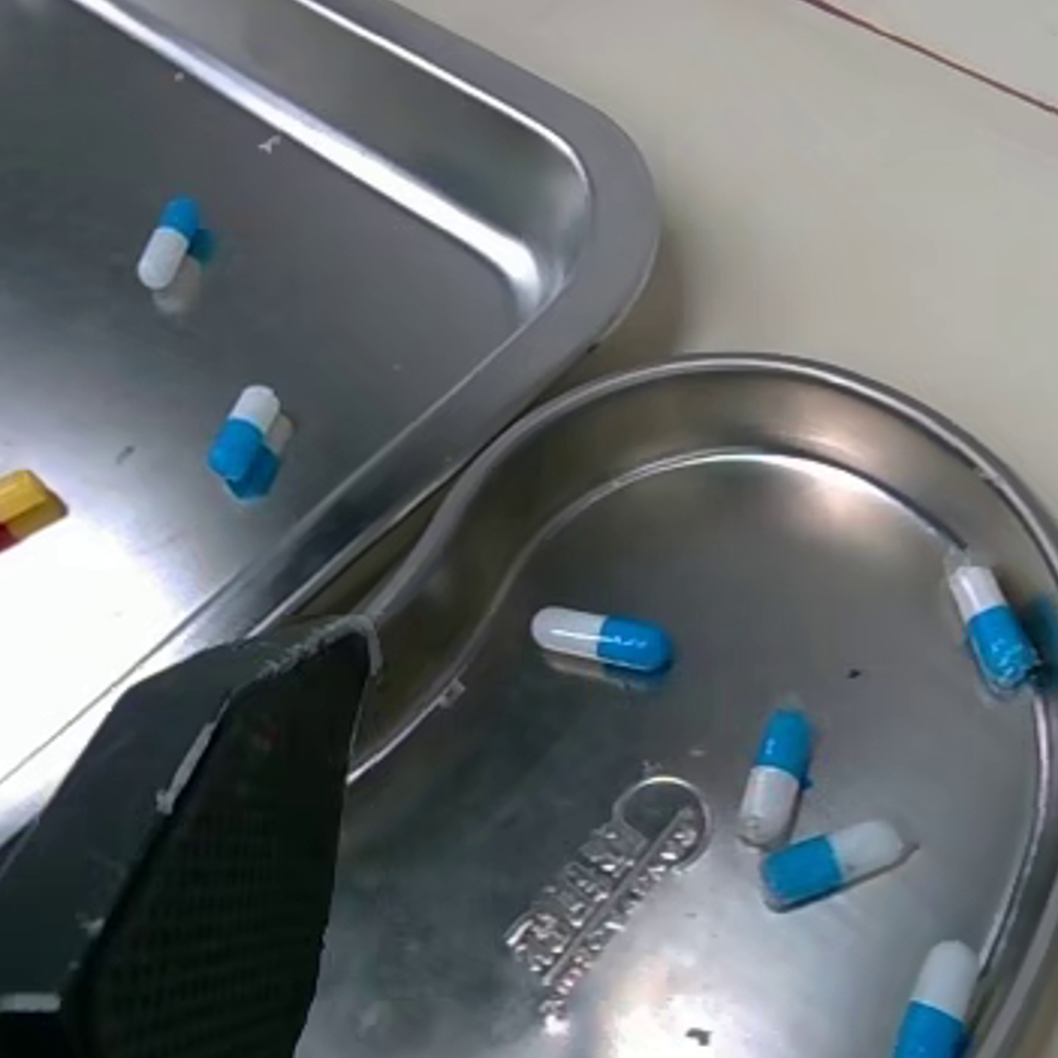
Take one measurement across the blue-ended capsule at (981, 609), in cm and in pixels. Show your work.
True size ~ 2.2 cm
Opposite edges: (958, 562), (1020, 686)
Apparent size = sqrt((1020 - 958)**2 + (686 - 562)**2) = 139 px
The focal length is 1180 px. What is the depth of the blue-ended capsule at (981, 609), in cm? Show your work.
Distance from the camera = focal length * true size / apparent size = 1180 * 2.2 / 139 = 18.7 cm
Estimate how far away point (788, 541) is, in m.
0.194
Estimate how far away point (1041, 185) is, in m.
0.235
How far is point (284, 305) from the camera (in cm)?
24.0
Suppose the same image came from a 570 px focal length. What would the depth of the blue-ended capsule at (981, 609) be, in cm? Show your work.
Distance from the camera = focal length * true size / apparent size = 570 * 2.2 / 139 = 9.0 cm
